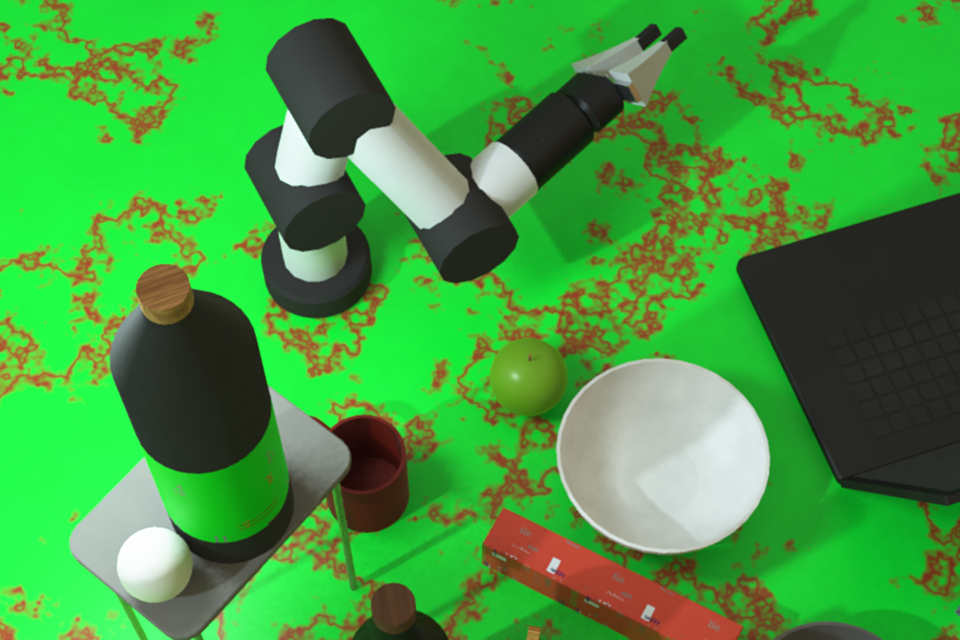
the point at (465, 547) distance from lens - 1.49 m.
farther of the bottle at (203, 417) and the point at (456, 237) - The point at (456, 237).
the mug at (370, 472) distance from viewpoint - 1.52 m.
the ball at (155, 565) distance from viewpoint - 1.15 m.
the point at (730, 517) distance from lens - 1.47 m.
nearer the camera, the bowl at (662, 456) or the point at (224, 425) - The point at (224, 425).
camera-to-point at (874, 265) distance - 1.61 m.
